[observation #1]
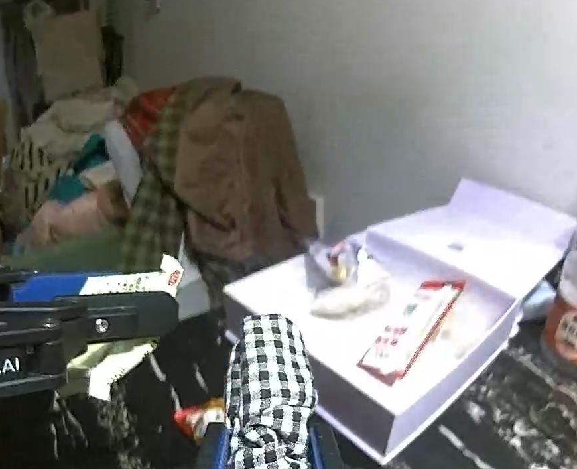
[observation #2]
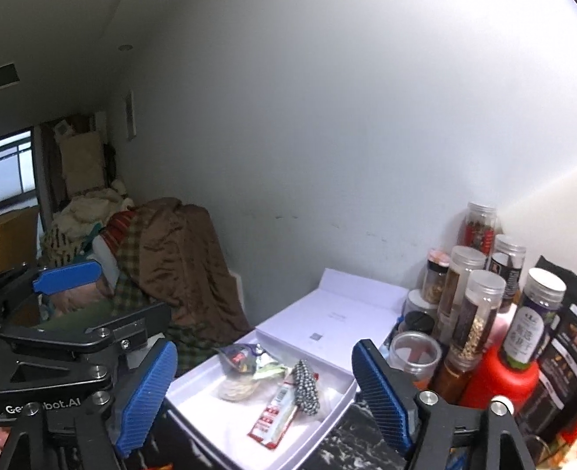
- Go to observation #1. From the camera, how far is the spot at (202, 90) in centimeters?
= 92.3
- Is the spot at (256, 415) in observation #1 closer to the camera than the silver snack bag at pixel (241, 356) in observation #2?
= yes
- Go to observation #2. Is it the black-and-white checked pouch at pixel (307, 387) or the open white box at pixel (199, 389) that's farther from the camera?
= open white box
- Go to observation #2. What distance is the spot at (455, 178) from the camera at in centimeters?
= 43.4
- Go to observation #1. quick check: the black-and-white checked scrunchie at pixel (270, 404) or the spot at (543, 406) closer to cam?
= black-and-white checked scrunchie at pixel (270, 404)
